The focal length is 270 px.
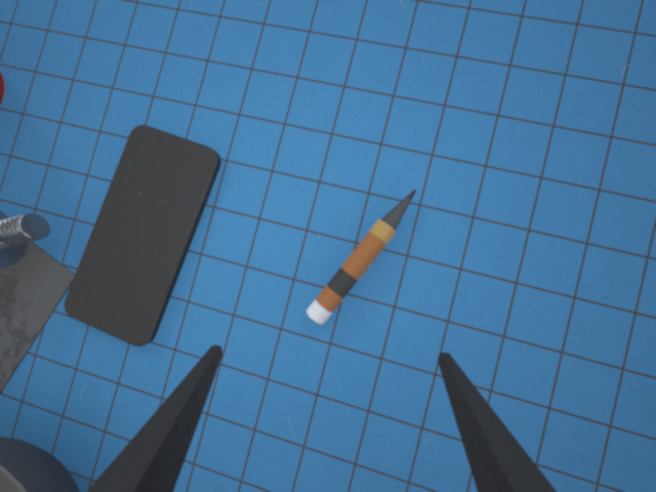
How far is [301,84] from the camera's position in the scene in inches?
8.10

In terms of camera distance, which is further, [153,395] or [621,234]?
[153,395]

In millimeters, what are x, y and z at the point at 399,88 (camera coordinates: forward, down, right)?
(198, -117, 53)

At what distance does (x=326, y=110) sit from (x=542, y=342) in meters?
0.223

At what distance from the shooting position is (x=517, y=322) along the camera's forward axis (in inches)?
7.16

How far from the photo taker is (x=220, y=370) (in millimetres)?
200

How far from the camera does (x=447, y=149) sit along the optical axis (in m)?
0.193

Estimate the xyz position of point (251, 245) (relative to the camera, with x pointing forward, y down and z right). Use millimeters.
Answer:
(203, 0, -58)

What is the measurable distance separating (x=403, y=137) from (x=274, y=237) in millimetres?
120

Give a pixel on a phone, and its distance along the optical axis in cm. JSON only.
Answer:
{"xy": [142, 235], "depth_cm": 20.2}

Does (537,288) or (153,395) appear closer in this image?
(537,288)

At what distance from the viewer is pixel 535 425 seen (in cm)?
17.7

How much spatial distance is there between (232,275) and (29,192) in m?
0.190

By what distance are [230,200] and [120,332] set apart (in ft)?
0.419

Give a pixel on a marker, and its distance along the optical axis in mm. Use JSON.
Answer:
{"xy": [358, 262], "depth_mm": 179}

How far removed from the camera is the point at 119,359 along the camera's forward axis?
20.8 cm

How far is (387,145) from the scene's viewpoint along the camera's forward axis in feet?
0.646

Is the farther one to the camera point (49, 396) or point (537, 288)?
point (49, 396)

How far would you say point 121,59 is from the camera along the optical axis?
22.2 cm
